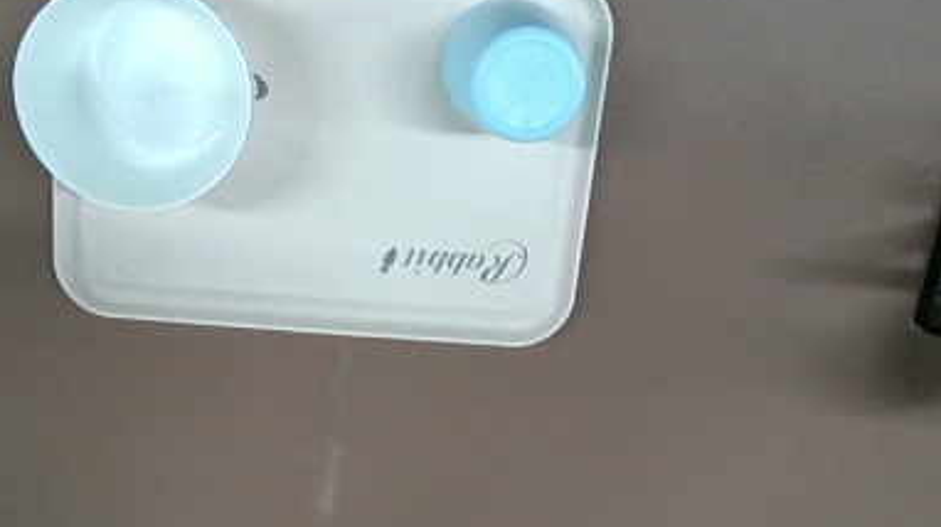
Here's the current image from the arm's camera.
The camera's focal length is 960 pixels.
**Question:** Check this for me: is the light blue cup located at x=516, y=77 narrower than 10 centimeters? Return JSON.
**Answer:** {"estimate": true}

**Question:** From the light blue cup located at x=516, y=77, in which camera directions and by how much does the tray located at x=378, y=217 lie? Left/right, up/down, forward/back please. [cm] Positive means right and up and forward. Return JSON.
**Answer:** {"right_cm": -6.7, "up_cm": -6.4, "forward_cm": 11.4}

